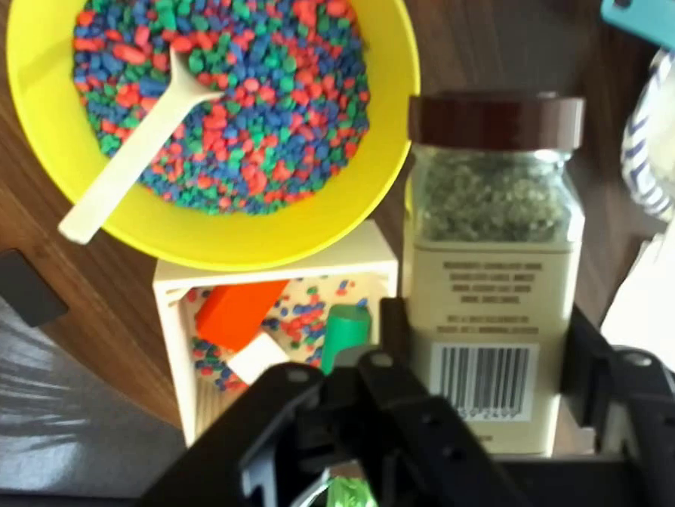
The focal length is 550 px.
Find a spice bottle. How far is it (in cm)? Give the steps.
Location: (495, 217)
Opposite edges: (404, 270), (576, 275)
Span in the image = sqrt((576 - 404)^2 + (275 - 270)^2) = 172 px
Real span ≈ 4.2 cm
Depth = focal length * real span / span in the image = 550 * 4.2 / 172 = 13.4 cm
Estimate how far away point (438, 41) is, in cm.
32.3
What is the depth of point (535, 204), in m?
0.130
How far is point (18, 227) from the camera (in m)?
0.320
